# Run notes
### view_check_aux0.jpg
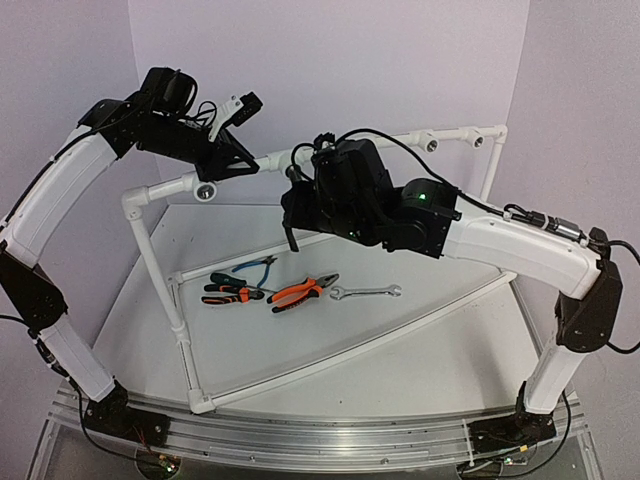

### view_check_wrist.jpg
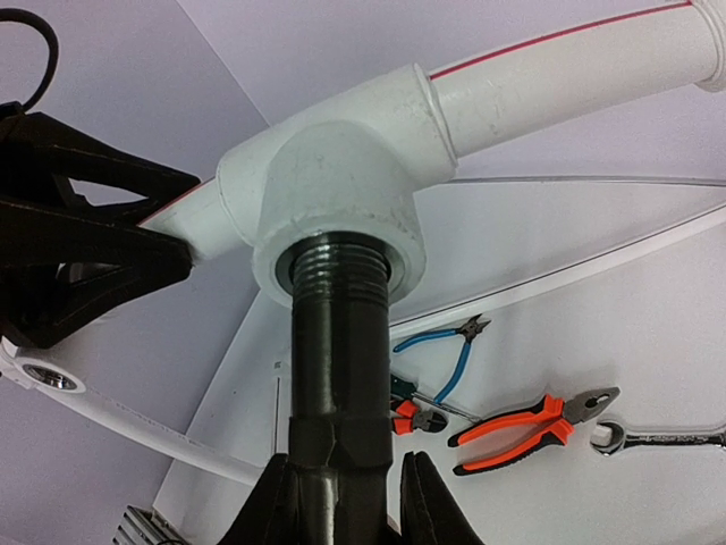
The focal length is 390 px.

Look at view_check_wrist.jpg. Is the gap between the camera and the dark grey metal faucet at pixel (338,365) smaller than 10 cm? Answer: Yes
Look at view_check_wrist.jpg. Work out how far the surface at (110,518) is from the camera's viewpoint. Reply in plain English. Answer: From where the picture was taken, the surface at (110,518) is about 47.7 cm away.
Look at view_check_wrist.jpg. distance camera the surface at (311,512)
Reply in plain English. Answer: The surface at (311,512) lies at roughly 6.6 cm from the camera.
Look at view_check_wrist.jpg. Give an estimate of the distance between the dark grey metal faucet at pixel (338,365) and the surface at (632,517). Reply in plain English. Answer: As the crow flies, the dark grey metal faucet at pixel (338,365) to the surface at (632,517) is 40.4 cm.
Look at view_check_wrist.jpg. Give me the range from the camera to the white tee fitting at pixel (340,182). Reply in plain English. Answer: The distance from the camera to the white tee fitting at pixel (340,182) is 7.8 cm.
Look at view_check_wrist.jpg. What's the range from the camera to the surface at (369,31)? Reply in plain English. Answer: The surface at (369,31) has a depth from the camera of 48.7 cm.
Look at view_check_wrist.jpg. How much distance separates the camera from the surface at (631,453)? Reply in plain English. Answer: The camera is separated from the surface at (631,453) by 30.0 cm.
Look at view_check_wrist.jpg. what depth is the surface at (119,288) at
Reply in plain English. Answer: The surface at (119,288) has a depth from the camera of 11.5 cm.
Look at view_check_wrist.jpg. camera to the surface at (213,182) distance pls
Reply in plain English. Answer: The camera is separated from the surface at (213,182) by 10.9 cm.
